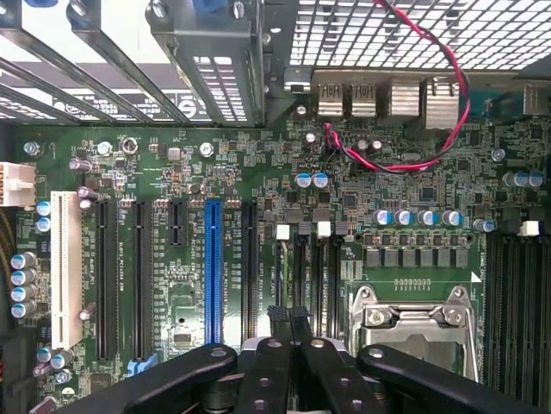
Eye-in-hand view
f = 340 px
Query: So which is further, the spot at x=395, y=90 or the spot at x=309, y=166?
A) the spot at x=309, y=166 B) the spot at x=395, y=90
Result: A) the spot at x=309, y=166
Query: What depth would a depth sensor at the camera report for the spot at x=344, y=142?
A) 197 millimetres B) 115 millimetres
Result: A) 197 millimetres
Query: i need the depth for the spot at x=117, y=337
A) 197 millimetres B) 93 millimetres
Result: A) 197 millimetres
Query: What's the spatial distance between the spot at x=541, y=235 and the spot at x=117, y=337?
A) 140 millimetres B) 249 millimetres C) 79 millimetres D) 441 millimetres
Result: B) 249 millimetres
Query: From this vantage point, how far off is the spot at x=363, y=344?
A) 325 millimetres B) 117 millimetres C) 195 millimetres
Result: C) 195 millimetres
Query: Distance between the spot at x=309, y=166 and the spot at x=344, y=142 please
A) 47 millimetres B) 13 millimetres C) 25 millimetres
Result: C) 25 millimetres
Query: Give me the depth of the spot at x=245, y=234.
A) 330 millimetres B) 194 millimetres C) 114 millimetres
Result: B) 194 millimetres
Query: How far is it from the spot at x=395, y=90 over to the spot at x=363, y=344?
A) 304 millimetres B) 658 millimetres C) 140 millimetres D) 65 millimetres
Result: C) 140 millimetres
